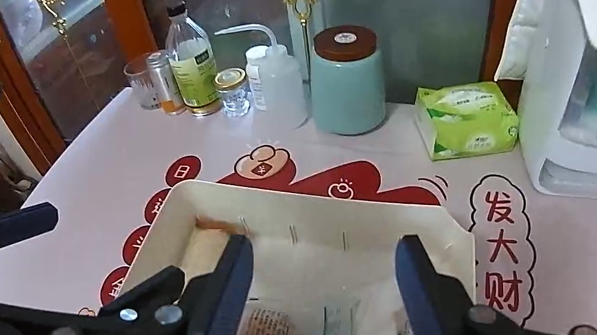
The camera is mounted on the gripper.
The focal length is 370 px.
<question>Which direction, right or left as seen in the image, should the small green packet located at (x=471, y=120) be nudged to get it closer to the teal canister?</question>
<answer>left</answer>
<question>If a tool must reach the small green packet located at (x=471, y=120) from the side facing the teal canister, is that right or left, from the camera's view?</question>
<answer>left</answer>
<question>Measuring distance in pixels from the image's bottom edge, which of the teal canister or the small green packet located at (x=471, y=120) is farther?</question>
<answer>the teal canister</answer>
